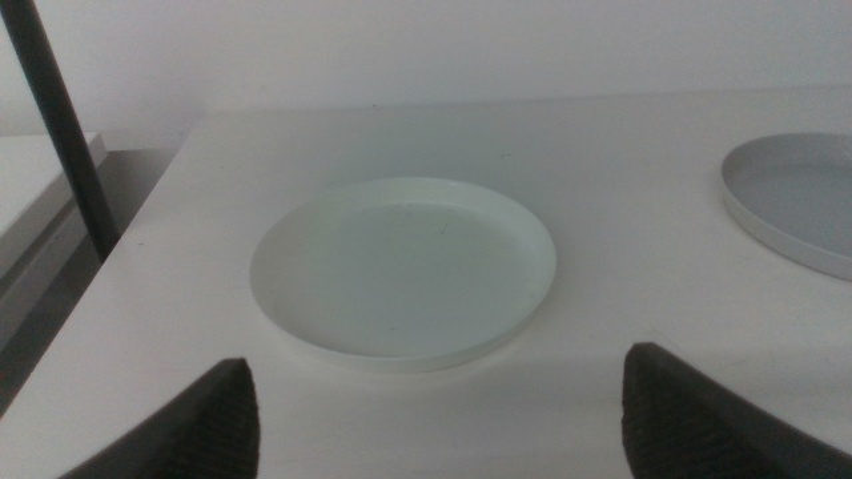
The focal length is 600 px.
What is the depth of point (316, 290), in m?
0.372
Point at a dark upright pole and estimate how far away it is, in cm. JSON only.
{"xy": [60, 127], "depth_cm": 37.8}
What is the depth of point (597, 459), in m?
0.269
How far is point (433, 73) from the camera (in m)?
0.618
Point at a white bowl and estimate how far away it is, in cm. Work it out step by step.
Position in the image: (404, 270)
Edge pixels: (253, 256), (550, 286)
Apparent span = sqrt((550 - 253)^2 + (286 - 256)^2) = 299 px
Physical span: about 18.5 cm
Distance = focal length * physical span / apparent span = 600 * 18.5 / 299 = 37.1 cm
